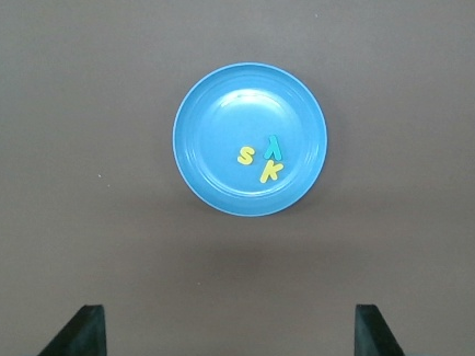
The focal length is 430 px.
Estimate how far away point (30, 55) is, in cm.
56.1
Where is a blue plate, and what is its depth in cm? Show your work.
Position in the image: (248, 133)
Opposite edges: (181, 105), (318, 173)
Span in the image = sqrt((318 - 181)^2 + (173 - 105)^2) = 153 px
Actual span: about 19.6 cm
Depth = focal length * actual span / span in the image = 430 * 19.6 / 153 = 55.1 cm
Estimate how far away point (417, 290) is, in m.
0.58
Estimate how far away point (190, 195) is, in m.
0.58
